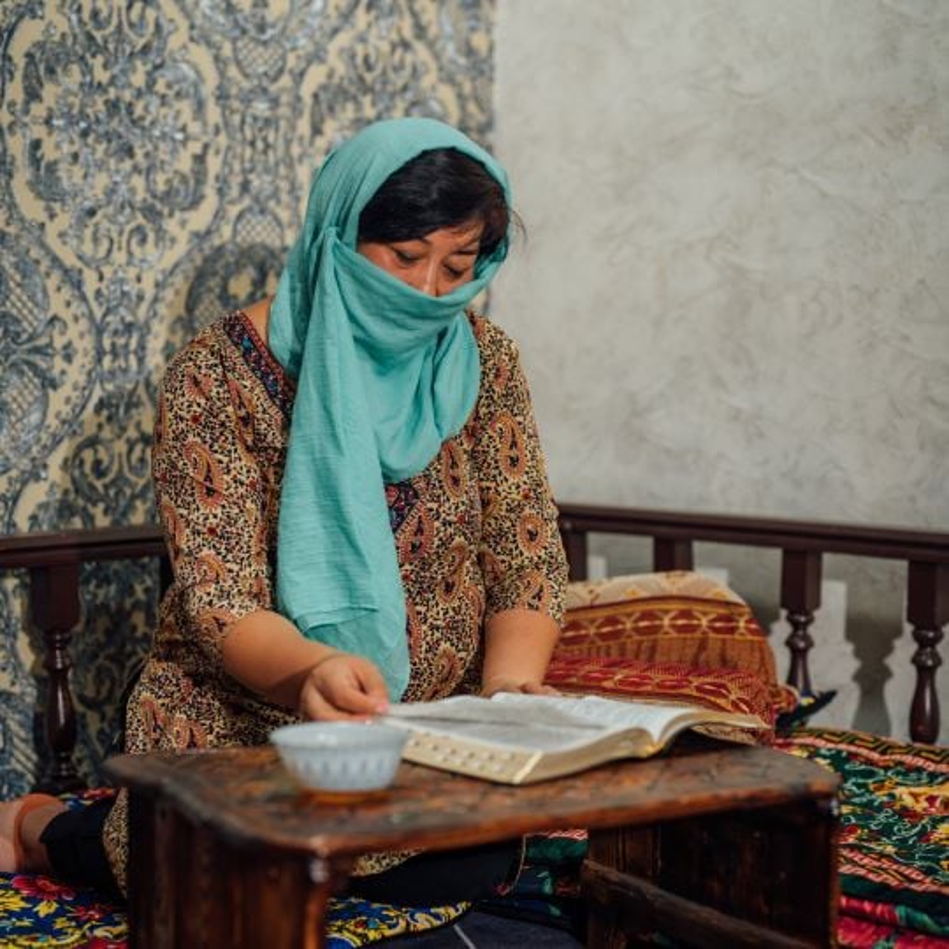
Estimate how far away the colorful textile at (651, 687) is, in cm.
249.2
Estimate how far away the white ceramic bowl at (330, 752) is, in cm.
138.3
